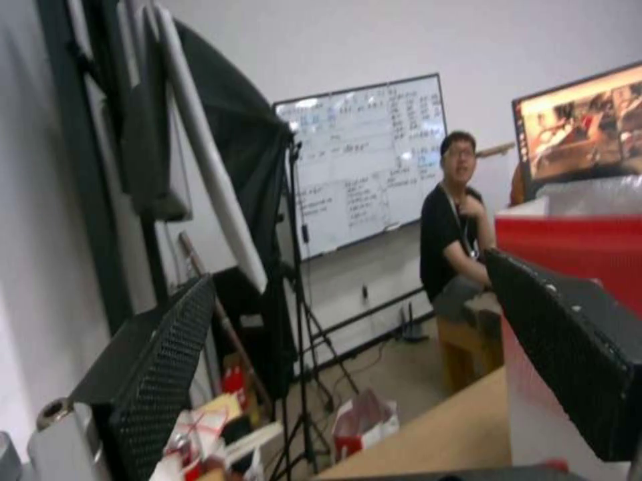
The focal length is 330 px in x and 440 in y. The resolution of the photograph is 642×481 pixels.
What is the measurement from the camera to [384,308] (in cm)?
282.3

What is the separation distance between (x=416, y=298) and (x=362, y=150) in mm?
1136

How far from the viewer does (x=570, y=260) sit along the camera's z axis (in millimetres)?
321

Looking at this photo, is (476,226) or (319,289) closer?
(476,226)

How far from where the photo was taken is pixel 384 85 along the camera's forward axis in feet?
8.338

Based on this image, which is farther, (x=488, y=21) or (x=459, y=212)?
(x=488, y=21)

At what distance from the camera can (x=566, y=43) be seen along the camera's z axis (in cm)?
305.1

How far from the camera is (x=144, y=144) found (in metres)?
0.529

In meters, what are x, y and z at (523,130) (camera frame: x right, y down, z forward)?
(0.740, -0.311, 1.176)

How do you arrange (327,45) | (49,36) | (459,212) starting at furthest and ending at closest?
(327,45), (459,212), (49,36)

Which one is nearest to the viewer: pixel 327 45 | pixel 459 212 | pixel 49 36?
pixel 49 36

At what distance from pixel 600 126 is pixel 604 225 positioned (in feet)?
3.712

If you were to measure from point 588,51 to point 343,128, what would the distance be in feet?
8.599

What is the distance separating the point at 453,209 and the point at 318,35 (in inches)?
57.87

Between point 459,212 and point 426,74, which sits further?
point 426,74

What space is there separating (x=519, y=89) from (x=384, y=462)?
3207 mm

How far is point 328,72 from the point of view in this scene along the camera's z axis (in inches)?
98.73

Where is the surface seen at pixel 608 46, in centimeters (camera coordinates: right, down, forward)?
(283.3, -146.3, 317.0)

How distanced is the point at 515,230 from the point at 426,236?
1.563 meters

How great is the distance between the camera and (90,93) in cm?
65.4

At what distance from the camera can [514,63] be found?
2.920 m

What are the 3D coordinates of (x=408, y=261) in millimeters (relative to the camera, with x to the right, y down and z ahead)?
(780, 117, 2906)

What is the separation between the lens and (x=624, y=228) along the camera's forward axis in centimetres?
28.2
